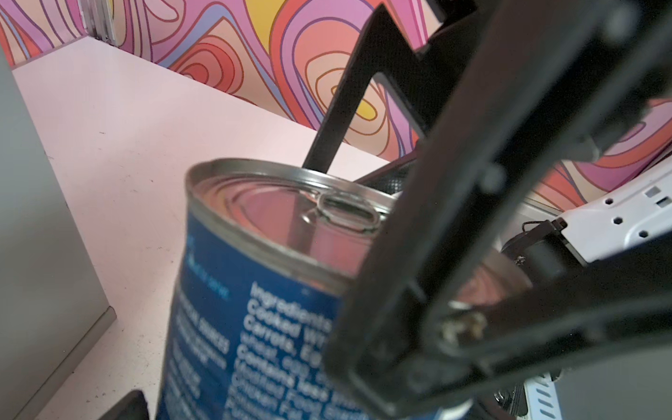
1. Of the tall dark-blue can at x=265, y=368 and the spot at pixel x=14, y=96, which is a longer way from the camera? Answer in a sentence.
The more distant is the spot at pixel x=14, y=96.
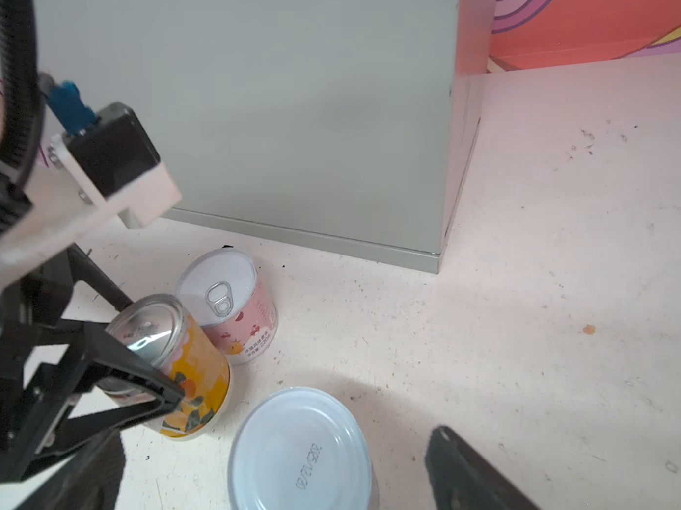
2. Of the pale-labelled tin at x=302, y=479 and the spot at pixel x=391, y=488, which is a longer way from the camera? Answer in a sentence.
The more distant is the spot at pixel x=391, y=488.
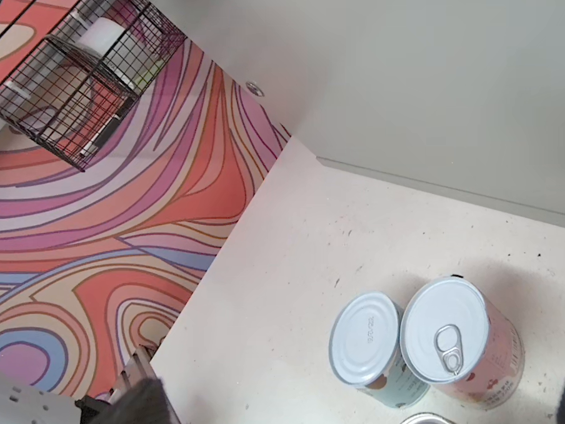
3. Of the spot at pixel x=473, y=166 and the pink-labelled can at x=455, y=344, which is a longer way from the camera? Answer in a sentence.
The more distant is the spot at pixel x=473, y=166.
